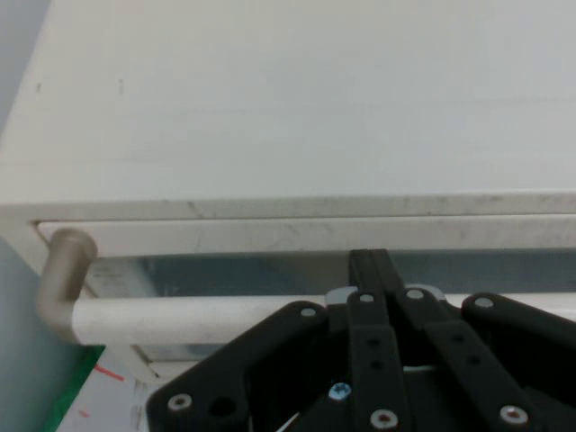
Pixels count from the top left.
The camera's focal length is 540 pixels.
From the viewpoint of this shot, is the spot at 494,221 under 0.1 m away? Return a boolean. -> false
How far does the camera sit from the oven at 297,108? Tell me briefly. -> The oven at 297,108 sits about 0.272 m away.
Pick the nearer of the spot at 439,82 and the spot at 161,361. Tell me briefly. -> Pretty sure it's the spot at 439,82.
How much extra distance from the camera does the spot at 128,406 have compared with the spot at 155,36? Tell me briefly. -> Roughly 0.202 m farther from the camera.
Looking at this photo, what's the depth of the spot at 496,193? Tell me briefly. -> I'd say 0.243 m.
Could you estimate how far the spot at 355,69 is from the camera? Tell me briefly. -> Depth: 0.285 m.
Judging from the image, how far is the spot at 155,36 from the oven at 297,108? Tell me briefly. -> Best guess: 0.096 m.
